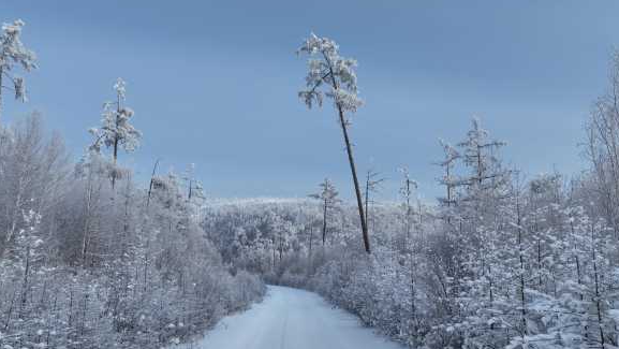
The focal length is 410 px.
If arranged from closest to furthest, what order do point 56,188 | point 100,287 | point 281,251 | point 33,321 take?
point 33,321 → point 100,287 → point 56,188 → point 281,251

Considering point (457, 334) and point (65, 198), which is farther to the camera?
point (65, 198)

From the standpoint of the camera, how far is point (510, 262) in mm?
7298

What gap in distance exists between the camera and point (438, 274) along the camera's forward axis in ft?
32.2

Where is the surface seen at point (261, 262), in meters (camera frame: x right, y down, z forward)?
(-8.38, 15.22, 70.51)

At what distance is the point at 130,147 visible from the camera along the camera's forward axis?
26641 mm

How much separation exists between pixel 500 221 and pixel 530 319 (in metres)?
5.20

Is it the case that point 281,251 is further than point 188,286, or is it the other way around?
point 281,251

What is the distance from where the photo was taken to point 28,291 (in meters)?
7.28

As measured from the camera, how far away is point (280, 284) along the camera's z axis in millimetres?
49727

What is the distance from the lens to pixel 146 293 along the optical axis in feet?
35.8

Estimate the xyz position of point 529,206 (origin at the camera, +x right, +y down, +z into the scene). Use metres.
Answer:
(5.17, 0.76, 9.87)

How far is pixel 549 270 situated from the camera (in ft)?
22.1

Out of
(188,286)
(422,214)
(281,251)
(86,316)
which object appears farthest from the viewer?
(281,251)

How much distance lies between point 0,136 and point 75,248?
7.40 meters

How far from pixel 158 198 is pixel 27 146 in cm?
1609

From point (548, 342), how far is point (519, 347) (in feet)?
5.72

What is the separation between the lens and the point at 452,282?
31.5 ft

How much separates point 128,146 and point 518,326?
85.1 feet

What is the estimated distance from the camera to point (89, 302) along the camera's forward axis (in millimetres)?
8278

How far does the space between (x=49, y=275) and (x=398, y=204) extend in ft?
143

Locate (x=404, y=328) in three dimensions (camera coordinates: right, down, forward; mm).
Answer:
(2544, 4105, 11018)
